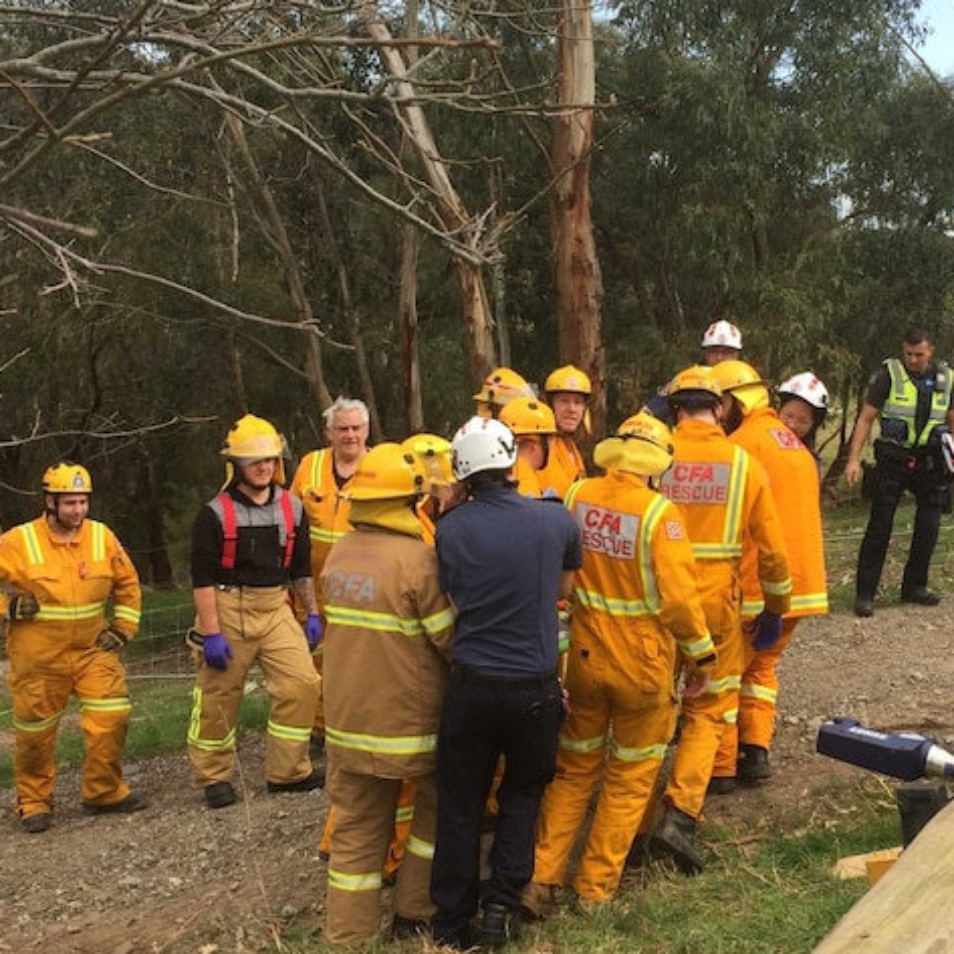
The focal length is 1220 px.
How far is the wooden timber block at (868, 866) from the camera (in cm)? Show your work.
Endpoints: (832, 867), (901, 854)
True size ≈ 23.9 cm
Size in pixels = √((901 - 832)² + (867 - 854)²) = 70 px
Distance = focal length × true size / size in pixels = 1220 × 23.9 / 70 = 416.5 cm
